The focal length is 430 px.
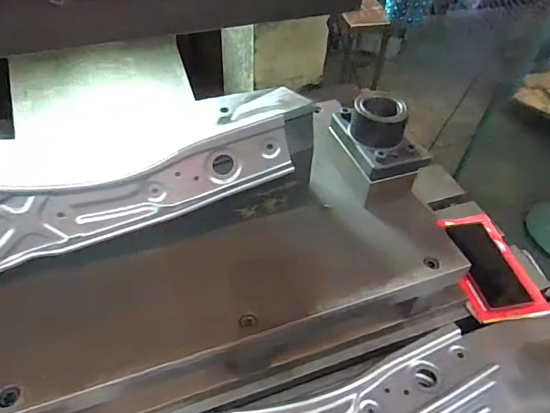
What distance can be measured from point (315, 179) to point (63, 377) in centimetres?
44.8

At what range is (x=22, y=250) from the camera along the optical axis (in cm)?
47.5

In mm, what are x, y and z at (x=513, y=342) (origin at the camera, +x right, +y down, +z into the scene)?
(342, 194, 619)

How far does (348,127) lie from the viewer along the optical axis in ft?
2.01

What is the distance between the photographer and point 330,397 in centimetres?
49.1

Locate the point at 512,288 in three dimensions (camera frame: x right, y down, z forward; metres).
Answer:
(0.381, 0.131, 0.695)

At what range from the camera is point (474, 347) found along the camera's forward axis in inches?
24.11

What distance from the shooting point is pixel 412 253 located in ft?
1.84

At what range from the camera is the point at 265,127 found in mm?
488

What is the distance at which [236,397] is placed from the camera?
1.887 ft

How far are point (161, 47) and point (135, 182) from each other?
2.989ft

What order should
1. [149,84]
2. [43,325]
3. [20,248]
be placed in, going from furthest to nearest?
[149,84]
[43,325]
[20,248]

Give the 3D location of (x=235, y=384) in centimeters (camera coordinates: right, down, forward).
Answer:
(-5.3, 23.7, 57.5)

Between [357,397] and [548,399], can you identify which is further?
[548,399]

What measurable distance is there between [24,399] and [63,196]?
0.21m

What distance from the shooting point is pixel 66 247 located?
48.9cm

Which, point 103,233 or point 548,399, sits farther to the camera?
point 548,399

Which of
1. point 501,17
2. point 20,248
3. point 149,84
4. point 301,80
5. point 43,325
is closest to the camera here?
point 20,248

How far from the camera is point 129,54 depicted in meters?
1.24

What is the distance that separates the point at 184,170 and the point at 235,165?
6.0cm

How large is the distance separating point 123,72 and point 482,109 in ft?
5.47

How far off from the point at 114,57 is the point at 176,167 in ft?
2.96

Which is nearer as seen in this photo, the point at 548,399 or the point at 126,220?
the point at 126,220
